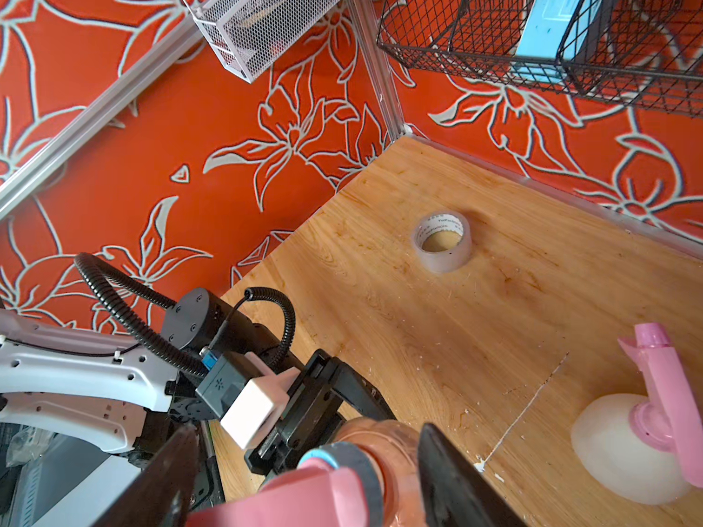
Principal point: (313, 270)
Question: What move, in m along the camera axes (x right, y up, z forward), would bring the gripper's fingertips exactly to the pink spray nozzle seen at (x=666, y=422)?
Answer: (0.236, -0.047, 0.111)

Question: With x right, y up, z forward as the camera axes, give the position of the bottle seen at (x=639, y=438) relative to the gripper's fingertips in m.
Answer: (0.250, -0.072, 0.141)

